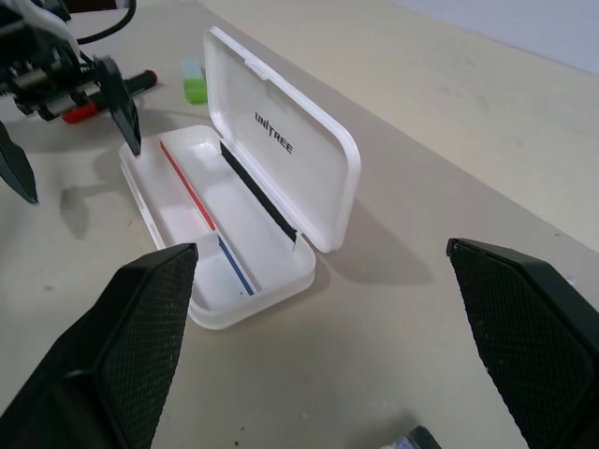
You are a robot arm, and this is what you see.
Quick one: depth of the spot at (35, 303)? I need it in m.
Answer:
I'd say 0.228 m.
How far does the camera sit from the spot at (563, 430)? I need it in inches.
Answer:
Approximately 2.4 in.
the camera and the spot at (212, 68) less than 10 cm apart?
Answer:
No.
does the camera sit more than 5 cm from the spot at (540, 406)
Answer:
Yes.
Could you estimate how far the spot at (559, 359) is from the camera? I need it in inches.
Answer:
It's about 2.4 in away.
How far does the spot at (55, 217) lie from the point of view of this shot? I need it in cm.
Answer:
It's about 28.0 cm away.
